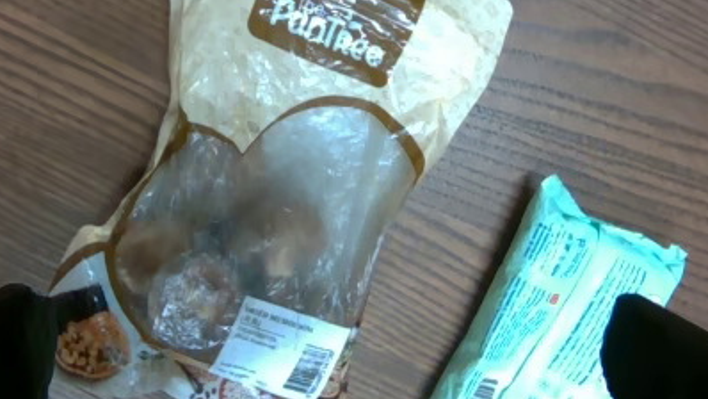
To get the teal packet near x=522, y=387 centred in the shot as soon as possible, should the camera turn right or left?
right

If this picture were projected onto a screen, which side would the teal packet near x=522, y=387 be on for the audience in front: right or left?
right

